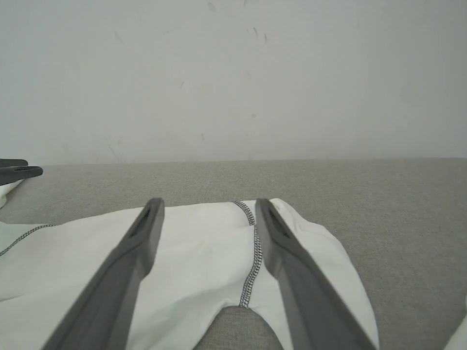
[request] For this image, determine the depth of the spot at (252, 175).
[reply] 390 millimetres
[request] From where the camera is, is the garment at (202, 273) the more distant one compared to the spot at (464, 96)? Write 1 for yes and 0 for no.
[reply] 0
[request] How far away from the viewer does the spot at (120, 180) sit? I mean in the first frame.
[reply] 407 millimetres
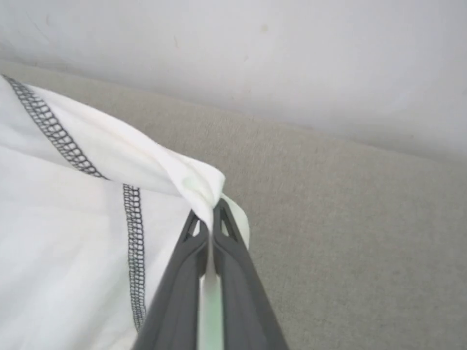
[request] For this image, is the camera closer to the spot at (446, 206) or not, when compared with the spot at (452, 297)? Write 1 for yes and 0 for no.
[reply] 0
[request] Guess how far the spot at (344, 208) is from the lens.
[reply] 231 millimetres
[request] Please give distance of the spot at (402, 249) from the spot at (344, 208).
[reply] 57 millimetres
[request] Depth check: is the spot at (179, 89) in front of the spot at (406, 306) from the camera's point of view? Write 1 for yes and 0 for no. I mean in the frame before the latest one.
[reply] 0
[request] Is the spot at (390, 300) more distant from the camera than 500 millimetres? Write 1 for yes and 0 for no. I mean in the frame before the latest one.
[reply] 0
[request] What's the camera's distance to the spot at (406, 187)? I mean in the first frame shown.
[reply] 339 millimetres
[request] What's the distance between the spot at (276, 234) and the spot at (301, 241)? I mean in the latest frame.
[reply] 22 millimetres
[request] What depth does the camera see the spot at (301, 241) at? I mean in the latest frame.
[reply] 214 millimetres
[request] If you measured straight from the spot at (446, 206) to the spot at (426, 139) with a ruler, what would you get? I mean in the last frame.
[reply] 186 millimetres
